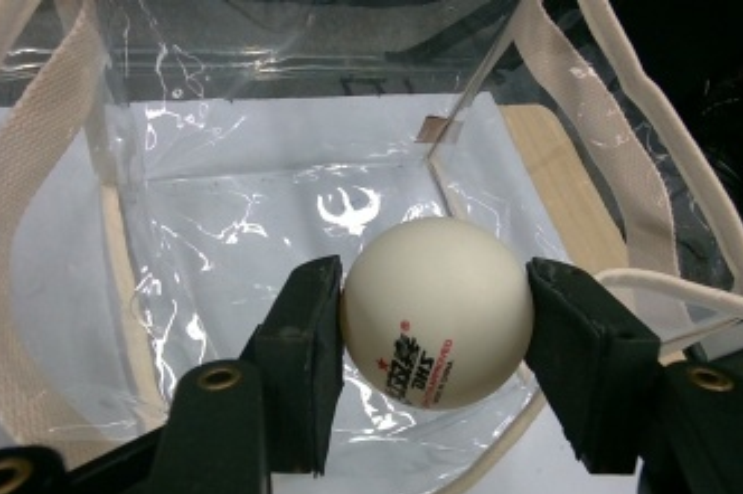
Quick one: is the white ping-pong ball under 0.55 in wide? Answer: No.
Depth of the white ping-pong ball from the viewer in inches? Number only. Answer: 2.8
